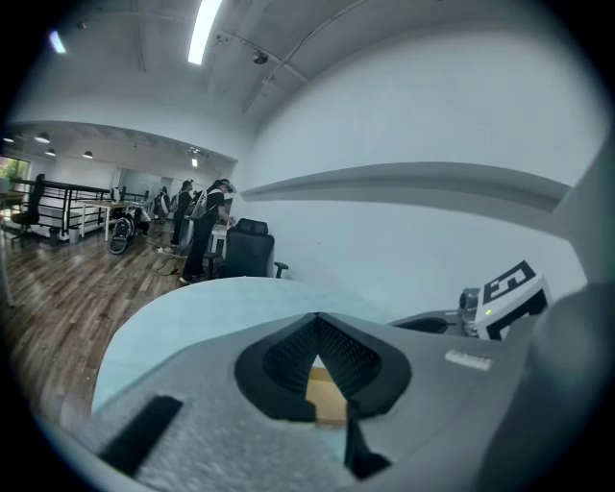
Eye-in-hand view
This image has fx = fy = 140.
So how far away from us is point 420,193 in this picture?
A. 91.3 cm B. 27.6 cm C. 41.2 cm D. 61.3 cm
D
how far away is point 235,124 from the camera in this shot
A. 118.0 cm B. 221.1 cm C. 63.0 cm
B
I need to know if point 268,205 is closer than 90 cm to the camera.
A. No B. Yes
A
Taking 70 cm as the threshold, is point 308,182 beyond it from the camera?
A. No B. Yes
B
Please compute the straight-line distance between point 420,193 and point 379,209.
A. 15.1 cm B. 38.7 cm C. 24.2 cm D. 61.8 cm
C
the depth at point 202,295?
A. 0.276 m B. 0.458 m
B
